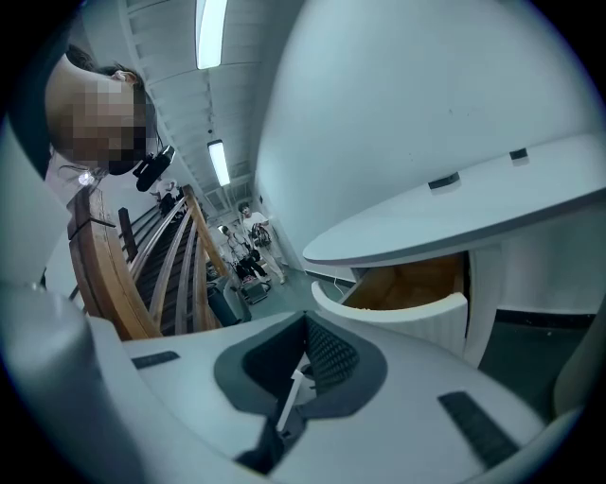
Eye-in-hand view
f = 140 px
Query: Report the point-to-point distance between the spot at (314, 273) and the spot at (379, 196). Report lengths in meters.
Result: 1.74
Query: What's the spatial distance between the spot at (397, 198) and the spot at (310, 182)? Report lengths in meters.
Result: 0.96
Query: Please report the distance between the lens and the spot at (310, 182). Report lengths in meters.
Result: 1.29
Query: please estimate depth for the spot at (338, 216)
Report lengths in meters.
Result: 1.18
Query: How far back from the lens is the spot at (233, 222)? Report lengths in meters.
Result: 3.97
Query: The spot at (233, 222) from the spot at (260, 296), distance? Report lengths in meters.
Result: 2.55
